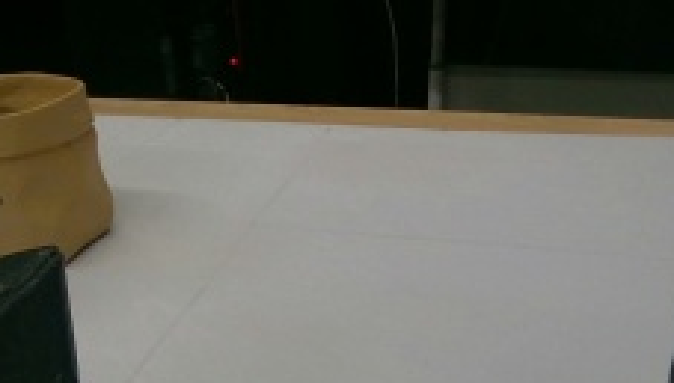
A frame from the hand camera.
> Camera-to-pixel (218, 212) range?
349 mm
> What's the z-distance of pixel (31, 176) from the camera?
281 mm
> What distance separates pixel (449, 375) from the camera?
225 mm
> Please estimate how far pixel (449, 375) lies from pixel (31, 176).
197 mm
